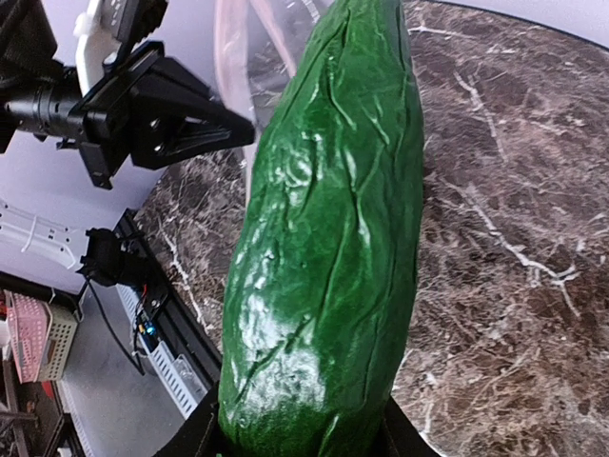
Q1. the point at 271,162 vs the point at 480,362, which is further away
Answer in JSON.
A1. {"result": "point at 480,362"}

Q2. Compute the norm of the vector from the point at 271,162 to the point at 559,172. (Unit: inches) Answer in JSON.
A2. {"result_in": 15.3}

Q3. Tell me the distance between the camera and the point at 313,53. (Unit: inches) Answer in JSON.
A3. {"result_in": 2.8}

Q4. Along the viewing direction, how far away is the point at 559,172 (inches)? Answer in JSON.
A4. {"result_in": 11.4}

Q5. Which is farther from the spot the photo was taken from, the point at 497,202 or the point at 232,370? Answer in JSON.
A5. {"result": "point at 497,202"}

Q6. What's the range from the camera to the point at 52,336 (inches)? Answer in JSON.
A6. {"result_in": 24.0}

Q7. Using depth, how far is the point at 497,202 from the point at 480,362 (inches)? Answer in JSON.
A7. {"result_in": 7.0}

